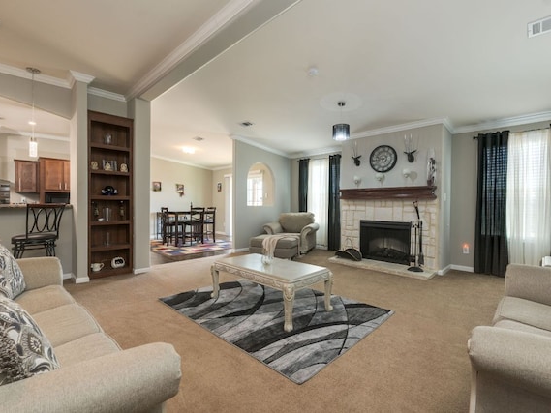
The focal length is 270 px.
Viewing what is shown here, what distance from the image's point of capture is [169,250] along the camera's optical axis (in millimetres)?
6397

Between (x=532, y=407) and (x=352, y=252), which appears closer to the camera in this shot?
(x=532, y=407)

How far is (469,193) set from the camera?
457 cm

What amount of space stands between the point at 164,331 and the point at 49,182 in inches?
240

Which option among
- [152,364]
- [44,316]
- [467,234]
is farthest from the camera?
[467,234]

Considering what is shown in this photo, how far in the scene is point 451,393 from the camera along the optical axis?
1599 mm

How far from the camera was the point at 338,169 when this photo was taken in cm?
637

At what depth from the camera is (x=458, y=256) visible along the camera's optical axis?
4.68 meters

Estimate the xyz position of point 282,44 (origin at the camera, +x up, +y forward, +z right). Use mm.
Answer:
(1611, 2658, 74)

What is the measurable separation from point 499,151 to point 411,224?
5.90 feet

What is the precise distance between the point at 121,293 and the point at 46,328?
2.02 meters

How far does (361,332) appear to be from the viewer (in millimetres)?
2351

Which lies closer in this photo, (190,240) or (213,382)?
(213,382)

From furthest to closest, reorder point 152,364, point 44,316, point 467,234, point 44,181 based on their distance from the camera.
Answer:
1. point 44,181
2. point 467,234
3. point 44,316
4. point 152,364

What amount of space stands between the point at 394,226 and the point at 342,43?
10.8ft

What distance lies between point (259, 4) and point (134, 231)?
11.9 ft

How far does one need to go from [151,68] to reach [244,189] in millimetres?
3240

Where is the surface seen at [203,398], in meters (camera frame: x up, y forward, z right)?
(-1.14, 1.61, -0.42)

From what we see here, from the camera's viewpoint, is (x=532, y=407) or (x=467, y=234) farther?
(x=467, y=234)

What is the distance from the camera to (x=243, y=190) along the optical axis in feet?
20.6

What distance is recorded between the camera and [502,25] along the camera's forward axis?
7.20 ft

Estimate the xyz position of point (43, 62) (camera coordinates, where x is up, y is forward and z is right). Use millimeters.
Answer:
(1772, 3436, -2842)

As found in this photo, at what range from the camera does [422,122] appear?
4433 mm
